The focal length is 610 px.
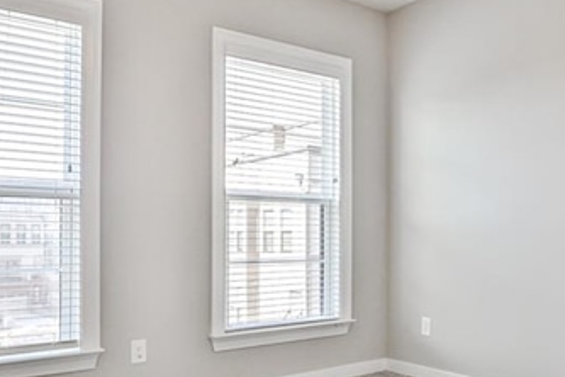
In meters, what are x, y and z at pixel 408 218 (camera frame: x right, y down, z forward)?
(0.90, 0.21, 4.24)

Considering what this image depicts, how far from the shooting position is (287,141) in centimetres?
401

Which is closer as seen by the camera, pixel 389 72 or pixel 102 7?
pixel 102 7

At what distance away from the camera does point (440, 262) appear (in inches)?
156

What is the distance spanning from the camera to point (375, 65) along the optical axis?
14.5ft

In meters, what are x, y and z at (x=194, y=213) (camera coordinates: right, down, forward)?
(-0.49, 0.15, 3.60)

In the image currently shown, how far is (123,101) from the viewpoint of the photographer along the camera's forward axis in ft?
11.2

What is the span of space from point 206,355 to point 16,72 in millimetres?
1783

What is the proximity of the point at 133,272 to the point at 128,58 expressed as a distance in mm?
1147

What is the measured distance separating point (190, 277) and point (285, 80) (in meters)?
1.40

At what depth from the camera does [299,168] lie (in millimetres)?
4052

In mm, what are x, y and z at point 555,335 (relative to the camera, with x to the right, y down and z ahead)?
(1524, 817, 3184)

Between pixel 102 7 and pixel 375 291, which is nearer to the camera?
pixel 102 7

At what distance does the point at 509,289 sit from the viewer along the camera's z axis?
11.4 feet

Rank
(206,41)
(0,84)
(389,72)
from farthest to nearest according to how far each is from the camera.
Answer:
(389,72) → (206,41) → (0,84)

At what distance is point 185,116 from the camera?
3.61m

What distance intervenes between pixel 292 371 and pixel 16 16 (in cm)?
249

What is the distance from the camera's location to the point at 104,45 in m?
3.40

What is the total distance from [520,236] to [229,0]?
223cm

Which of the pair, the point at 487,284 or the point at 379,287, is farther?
the point at 379,287

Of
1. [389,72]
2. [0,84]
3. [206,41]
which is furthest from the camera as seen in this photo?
[389,72]

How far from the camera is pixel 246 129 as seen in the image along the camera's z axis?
151 inches

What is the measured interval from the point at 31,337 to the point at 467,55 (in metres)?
2.98
